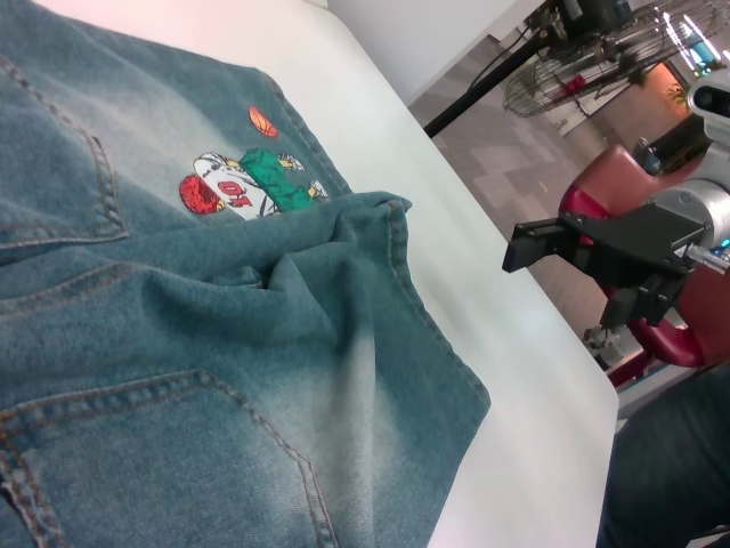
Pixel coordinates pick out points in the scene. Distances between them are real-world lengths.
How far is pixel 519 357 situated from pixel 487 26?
1.626ft

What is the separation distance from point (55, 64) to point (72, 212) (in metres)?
0.105

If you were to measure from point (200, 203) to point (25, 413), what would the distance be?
0.587 ft

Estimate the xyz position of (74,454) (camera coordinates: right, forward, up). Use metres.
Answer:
(-0.092, 0.229, -0.058)

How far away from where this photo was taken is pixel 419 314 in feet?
1.629

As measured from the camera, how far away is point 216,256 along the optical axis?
0.332 metres

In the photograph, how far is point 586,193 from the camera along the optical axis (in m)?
1.690

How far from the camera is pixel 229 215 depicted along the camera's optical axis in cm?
40.0

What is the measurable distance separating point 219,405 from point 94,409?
60 mm

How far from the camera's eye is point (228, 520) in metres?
0.262

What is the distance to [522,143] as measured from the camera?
4810mm

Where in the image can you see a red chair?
[639, 183]

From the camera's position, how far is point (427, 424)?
429 mm

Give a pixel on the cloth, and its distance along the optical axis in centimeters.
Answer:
(228, 343), 31.7 centimeters

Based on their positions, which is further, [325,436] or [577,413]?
[577,413]

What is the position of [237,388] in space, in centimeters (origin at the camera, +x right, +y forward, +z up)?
(-5.3, 30.9, -4.9)

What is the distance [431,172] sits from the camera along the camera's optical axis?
0.790 metres

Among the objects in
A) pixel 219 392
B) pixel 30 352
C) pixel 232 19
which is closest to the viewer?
pixel 30 352

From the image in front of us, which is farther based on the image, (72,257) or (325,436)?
(325,436)
